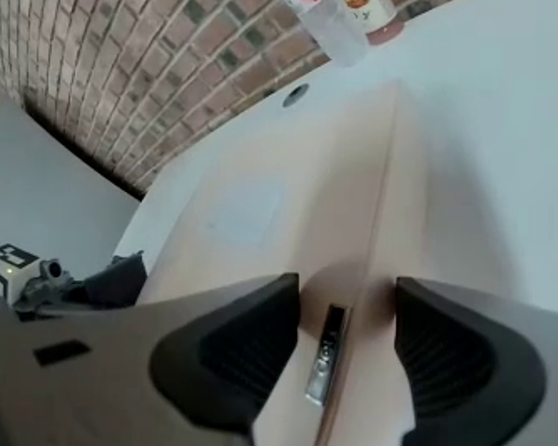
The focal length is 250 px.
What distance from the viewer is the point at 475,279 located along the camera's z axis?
0.403ft

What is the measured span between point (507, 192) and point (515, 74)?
0.116 m

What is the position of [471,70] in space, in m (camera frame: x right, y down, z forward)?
(0.177, -0.136, 0.160)

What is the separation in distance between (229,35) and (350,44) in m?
0.262

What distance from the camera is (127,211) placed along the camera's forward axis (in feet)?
3.807

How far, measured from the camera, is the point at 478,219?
0.130 metres

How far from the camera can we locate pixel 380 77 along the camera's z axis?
257 mm

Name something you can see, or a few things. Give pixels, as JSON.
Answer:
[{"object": "board", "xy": [291, 204]}]

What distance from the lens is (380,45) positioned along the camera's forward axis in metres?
0.287

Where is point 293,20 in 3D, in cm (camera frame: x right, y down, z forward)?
(0.7, -34.5, 35.0)

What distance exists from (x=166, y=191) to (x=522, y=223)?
77.6 centimetres

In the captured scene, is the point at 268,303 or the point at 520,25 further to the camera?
the point at 520,25

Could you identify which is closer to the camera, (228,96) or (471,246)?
(471,246)

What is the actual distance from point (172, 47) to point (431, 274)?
0.629 meters

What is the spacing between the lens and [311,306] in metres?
0.124

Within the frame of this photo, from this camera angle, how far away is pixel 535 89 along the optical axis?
109mm

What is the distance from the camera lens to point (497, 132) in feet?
0.432
